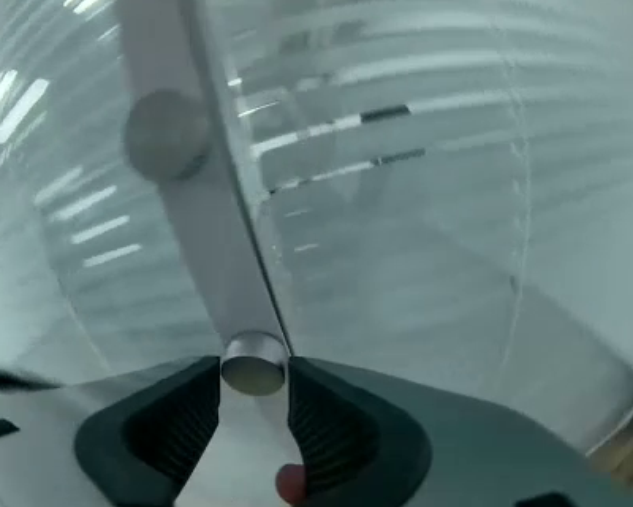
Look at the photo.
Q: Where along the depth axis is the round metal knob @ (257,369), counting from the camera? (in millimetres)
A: 102 mm.
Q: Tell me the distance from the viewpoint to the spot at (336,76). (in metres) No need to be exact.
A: 0.09 m.
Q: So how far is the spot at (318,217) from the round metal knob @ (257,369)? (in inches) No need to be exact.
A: 3 in.
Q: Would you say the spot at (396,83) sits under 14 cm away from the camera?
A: Yes.
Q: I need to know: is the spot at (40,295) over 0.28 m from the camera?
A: No.
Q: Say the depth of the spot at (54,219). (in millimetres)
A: 103 mm.
